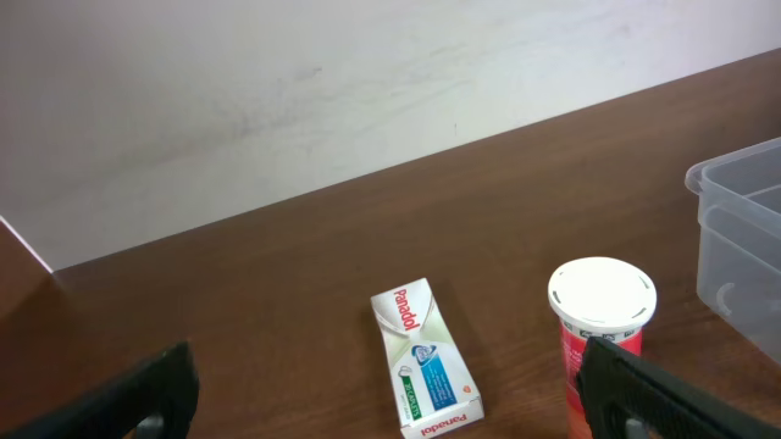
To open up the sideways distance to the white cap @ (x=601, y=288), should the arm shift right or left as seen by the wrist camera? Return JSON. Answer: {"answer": "left"}
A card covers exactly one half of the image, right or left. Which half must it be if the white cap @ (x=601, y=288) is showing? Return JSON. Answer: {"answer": "left"}
